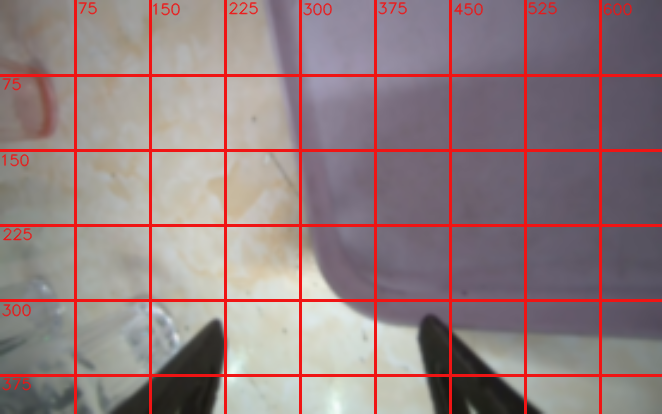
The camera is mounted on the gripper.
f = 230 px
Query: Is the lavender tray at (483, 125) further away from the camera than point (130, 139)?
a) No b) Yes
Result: a
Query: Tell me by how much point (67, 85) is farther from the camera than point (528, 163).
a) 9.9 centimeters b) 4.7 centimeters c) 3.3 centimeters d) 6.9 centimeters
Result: a
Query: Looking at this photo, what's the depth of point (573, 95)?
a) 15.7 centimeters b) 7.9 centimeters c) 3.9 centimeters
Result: b
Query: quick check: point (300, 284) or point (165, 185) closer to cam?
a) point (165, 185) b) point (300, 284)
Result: b
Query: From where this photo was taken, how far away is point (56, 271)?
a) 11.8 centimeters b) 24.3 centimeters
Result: b
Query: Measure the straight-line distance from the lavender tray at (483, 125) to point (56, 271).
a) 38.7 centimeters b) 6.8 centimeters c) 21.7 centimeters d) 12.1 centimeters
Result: a
